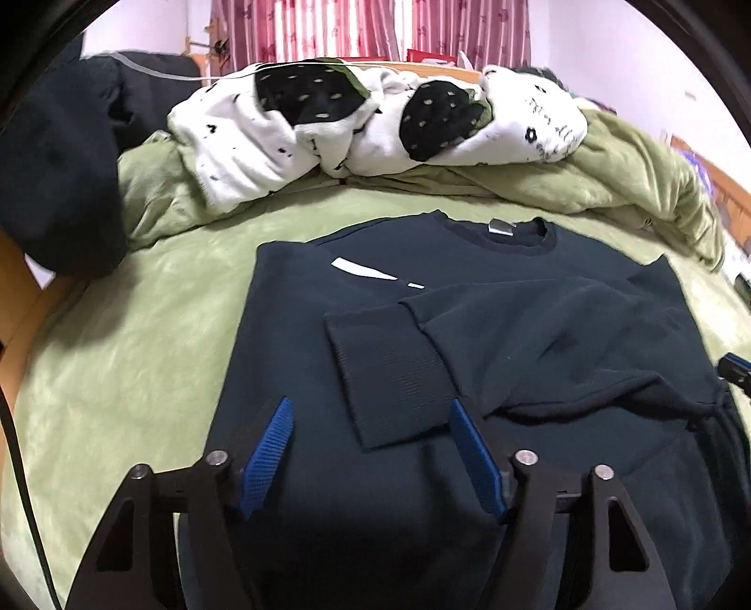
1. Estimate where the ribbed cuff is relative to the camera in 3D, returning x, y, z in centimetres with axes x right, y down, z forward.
(1.1, 2.9, 16.7)
